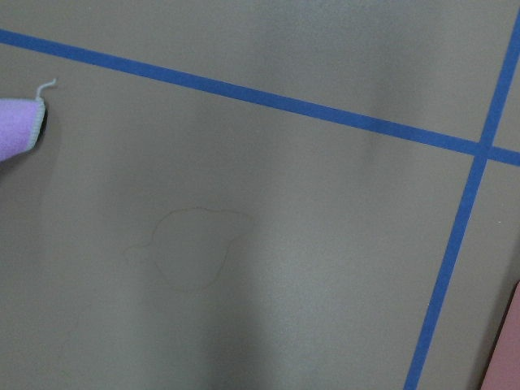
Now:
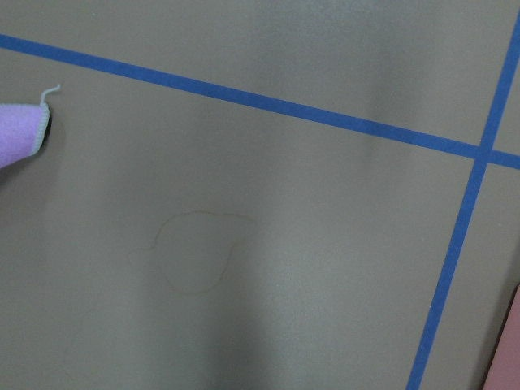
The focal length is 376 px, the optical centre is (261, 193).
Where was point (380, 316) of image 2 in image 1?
[378, 313]
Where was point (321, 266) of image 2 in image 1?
[319, 263]
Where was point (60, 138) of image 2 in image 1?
[55, 133]
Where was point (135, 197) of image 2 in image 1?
[131, 193]
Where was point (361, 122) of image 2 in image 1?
[360, 118]
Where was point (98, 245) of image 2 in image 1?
[94, 242]
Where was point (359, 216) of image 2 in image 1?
[358, 213]
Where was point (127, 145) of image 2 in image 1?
[124, 141]
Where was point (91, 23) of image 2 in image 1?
[87, 16]
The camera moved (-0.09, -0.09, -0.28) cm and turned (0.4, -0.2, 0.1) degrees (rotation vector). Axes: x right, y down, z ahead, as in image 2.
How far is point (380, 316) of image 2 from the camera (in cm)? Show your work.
In image 1: (378, 313)
Lens distortion: small
Without the rotation = (378, 313) rotated by (-0.4, 0.2, -0.1) degrees = (380, 316)
Disparity in x = 380 - 380 = 0 px, too small to triangulate
Estimated depth ≈ 29.6 cm
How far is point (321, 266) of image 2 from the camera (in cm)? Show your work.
In image 1: (319, 263)
Lens distortion: small
Without the rotation = (319, 263) rotated by (-0.4, 0.2, -0.1) degrees = (321, 266)
Disparity in x = 321 - 321 = 0 px, too small to triangulate
Estimated depth ≈ 29.5 cm
